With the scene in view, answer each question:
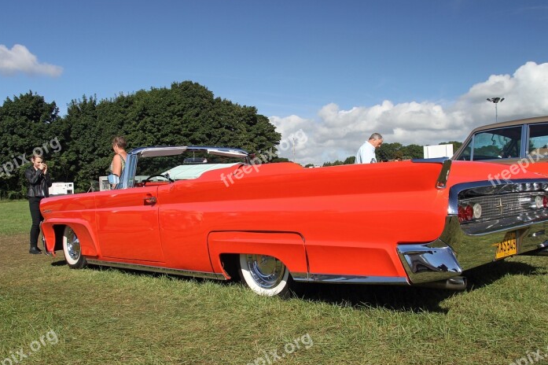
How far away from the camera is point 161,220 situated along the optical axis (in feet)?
14.3

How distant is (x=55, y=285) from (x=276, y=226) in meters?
2.83

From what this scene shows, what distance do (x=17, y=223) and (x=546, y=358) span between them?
14864mm

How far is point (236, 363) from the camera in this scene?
2.62m

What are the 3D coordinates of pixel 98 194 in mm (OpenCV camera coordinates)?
(-1891, 132, 5219)

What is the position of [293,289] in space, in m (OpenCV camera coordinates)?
(0.15, 0.84, 3.76)

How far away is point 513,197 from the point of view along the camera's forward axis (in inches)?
143

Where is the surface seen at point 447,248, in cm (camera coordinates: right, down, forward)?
(104, 39, 284)

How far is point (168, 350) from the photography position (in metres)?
2.87

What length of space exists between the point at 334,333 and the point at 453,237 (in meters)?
0.94

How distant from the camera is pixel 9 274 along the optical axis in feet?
18.8

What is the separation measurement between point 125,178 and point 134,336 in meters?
2.36

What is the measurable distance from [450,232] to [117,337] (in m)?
2.23

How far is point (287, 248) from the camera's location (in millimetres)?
3393

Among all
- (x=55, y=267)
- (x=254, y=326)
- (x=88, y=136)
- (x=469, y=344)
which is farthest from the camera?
(x=88, y=136)

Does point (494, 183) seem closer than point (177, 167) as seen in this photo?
Yes

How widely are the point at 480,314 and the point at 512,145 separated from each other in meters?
4.04

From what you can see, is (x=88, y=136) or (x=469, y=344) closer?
(x=469, y=344)

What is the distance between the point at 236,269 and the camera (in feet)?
13.5

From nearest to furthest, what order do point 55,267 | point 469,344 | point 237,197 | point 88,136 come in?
1. point 469,344
2. point 237,197
3. point 55,267
4. point 88,136

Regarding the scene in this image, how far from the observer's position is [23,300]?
4.32 metres

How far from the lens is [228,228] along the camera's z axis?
3.80 meters
